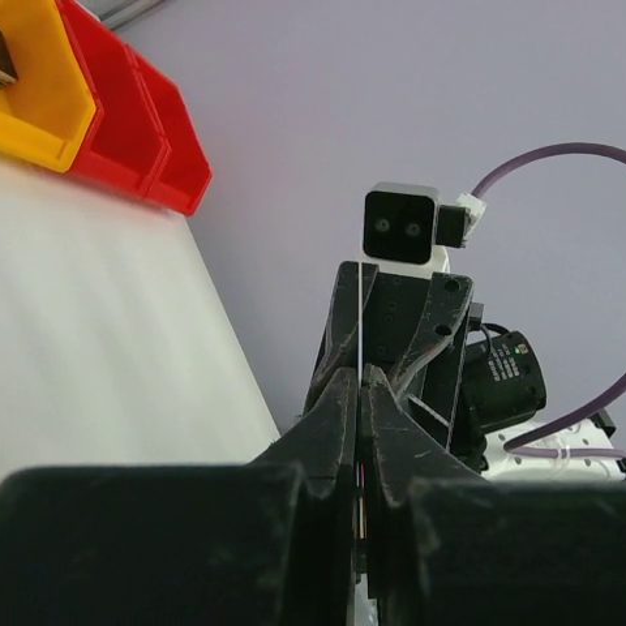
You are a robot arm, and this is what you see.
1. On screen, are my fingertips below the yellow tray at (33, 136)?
yes
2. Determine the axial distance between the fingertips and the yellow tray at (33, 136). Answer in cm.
30.2 cm
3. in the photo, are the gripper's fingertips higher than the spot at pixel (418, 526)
yes
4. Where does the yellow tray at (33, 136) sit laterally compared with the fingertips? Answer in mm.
left: 276 mm
